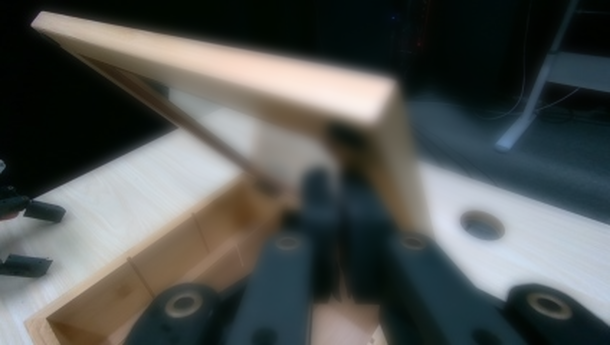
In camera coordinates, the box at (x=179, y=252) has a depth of 12.8 in.
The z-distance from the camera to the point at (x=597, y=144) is 61.8 in.
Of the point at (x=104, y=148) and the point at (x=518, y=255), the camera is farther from the point at (x=104, y=148).
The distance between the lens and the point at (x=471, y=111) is 75.8 in.
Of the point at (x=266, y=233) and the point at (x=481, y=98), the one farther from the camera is the point at (x=481, y=98).
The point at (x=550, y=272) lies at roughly 12.8 in from the camera.
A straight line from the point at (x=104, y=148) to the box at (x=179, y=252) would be 35.8 in long.
